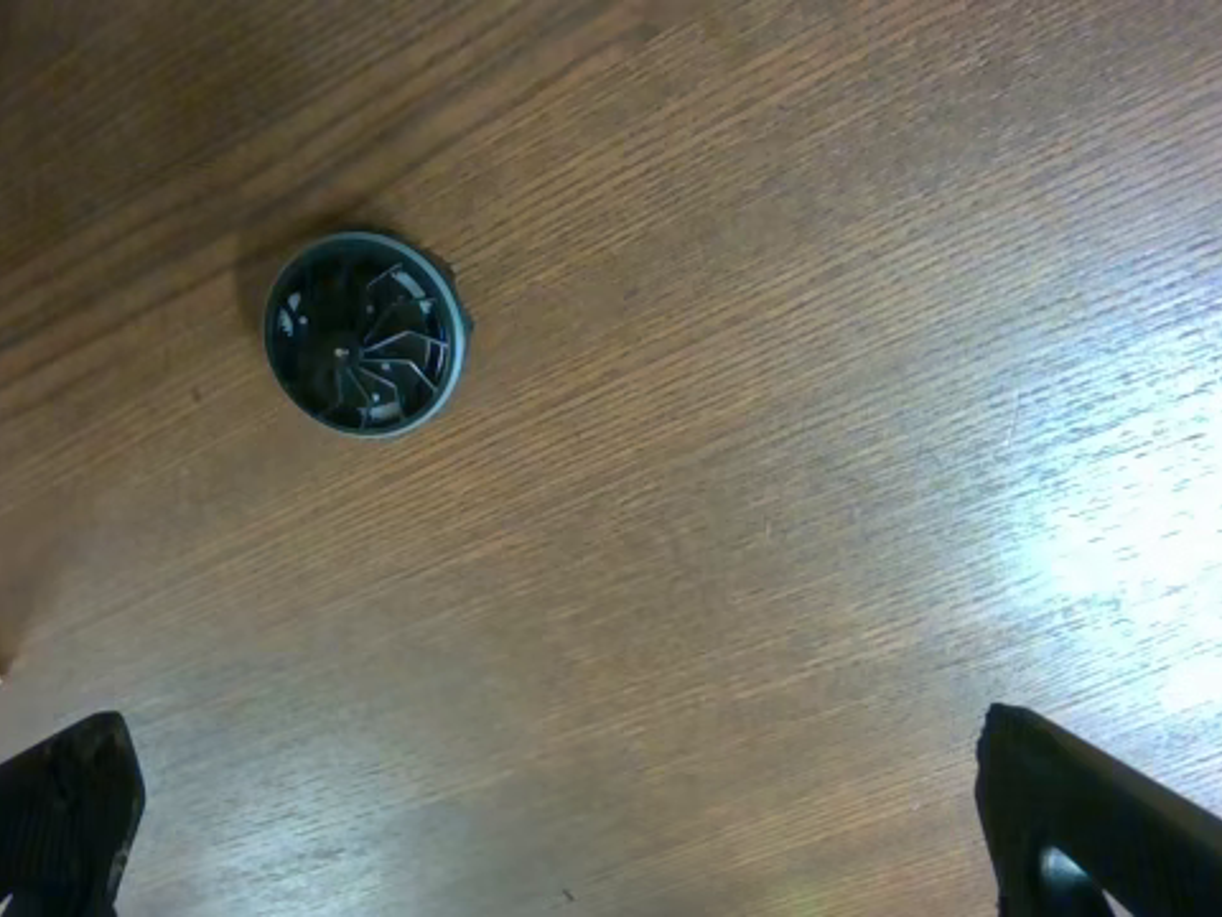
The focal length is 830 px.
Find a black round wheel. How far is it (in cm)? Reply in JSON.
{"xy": [365, 309], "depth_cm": 20.7}
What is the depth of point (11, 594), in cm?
27.6
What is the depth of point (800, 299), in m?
0.22
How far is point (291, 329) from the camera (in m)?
0.21
